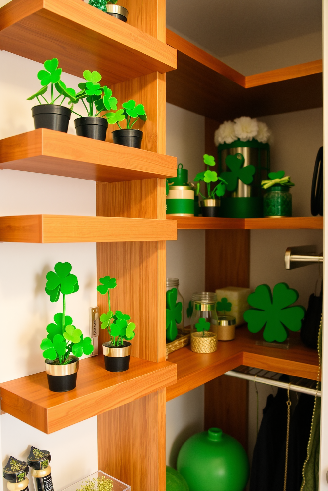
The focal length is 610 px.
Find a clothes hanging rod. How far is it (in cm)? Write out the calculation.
Position in the image: (274, 383)
Edge pixels: (225, 372), (320, 394)
Apparent size = sqrt((320 - 225)^2 + (394 - 372)^2) = 98 px
Real size: about 33.1 cm
Distance = focal length * real size / apparent size = 610 * 33.1 / 98 = 206.0 cm
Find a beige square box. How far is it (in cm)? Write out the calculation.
Position in the image: (235, 301)
Edge pixels: (228, 286), (244, 322)
Apparent size = sqrt((244 - 228)^2 + (322 - 286)^2) = 39 px
Real size: about 15.6 cm
Distance = focal length * real size / apparent size = 610 * 15.6 / 39 = 244.0 cm
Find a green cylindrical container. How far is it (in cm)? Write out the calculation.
Position in the image: (245, 191)
Edge pixels: (242, 217), (250, 140)
Apparent size = sqrt((250 - 242)^2 + (217 - 140)^2) = 77 px
Real size: about 29.4 cm
Distance = focal length * real size / apparent size = 610 * 29.4 / 77 = 232.9 cm
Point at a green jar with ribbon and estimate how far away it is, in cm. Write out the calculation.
Position in the image: (180, 195)
Edge pixels: (179, 163), (180, 216)
Apparent size = sqrt((180 - 179)^2 + (216 - 163)^2) = 53 px
Real size: about 17.7 cm
Distance = focal length * real size / apparent size = 610 * 17.7 / 53 = 203.7 cm
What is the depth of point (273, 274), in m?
2.514
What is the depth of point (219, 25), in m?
2.326
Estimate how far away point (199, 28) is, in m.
2.354
